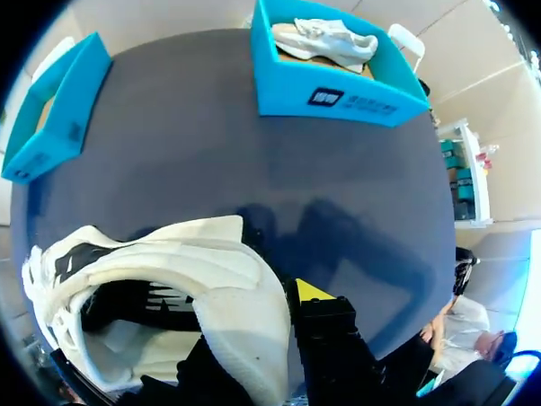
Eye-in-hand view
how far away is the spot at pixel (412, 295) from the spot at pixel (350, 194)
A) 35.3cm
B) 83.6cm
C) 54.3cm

A

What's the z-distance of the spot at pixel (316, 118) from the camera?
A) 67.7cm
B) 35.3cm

B

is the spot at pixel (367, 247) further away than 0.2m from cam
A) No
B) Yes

B

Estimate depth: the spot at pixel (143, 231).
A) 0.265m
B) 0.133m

A

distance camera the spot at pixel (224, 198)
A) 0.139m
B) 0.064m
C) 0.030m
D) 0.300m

D

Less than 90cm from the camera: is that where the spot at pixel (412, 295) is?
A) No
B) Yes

B

